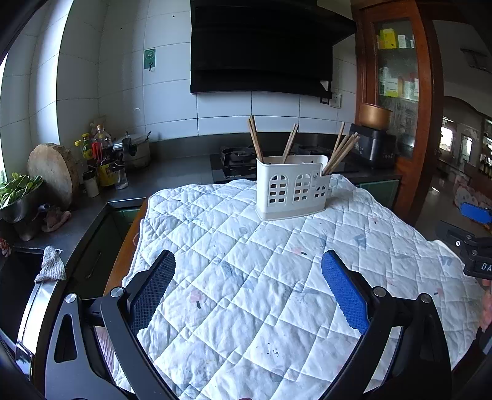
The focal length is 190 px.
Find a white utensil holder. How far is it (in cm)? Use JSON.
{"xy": [291, 189], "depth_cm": 43.7}
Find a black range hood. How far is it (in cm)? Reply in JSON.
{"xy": [246, 45], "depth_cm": 79.5}
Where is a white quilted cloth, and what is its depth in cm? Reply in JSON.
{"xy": [248, 318], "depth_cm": 23.7}
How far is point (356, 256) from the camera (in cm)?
33.7
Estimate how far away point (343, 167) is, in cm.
91.1
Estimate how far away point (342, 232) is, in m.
0.412
